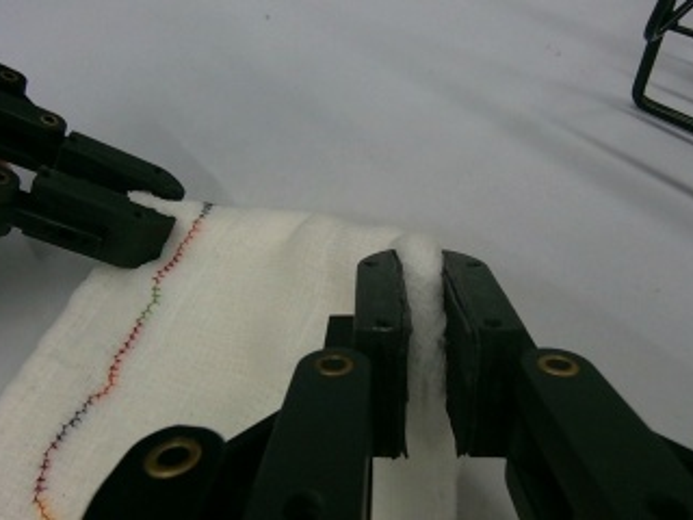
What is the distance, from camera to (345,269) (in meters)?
0.127

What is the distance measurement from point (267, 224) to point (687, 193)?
13.9 centimetres

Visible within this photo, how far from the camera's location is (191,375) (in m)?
0.132

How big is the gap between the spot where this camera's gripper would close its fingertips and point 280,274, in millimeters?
46

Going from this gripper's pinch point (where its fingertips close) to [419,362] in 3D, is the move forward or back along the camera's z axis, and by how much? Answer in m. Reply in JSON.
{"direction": "back", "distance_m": 0.020}

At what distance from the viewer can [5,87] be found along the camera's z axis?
0.550 ft

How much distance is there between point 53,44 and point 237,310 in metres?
0.246

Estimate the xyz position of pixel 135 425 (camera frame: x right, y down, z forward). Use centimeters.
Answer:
(-5.5, 4.4, 12.7)

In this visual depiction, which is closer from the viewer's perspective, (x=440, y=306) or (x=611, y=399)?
(x=611, y=399)

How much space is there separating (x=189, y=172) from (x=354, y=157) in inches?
2.80

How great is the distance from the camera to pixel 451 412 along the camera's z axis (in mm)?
85

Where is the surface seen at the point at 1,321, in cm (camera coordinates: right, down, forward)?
(-12.7, 2.3, 18.2)

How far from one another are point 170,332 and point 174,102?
135mm

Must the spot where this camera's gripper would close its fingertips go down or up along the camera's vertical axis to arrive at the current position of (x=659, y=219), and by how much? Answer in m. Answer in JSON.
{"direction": "up", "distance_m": 0.019}

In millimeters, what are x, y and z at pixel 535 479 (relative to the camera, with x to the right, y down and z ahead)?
(27, 31, 65)

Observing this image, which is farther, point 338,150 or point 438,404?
point 338,150

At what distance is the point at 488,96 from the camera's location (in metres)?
0.190

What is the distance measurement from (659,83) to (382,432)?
0.589ft

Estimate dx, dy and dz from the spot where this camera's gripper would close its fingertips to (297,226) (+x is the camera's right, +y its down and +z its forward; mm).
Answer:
(-32, -17, 40)

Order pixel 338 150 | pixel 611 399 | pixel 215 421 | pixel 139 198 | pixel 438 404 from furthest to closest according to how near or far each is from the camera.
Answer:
pixel 338 150
pixel 139 198
pixel 215 421
pixel 438 404
pixel 611 399

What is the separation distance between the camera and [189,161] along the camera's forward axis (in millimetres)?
207

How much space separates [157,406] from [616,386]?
0.124 metres

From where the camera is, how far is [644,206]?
0.148m

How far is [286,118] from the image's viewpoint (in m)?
0.208

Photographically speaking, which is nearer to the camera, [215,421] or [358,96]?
[215,421]

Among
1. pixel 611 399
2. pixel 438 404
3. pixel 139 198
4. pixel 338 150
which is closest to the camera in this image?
pixel 611 399

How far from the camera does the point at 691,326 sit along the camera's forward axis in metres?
0.126
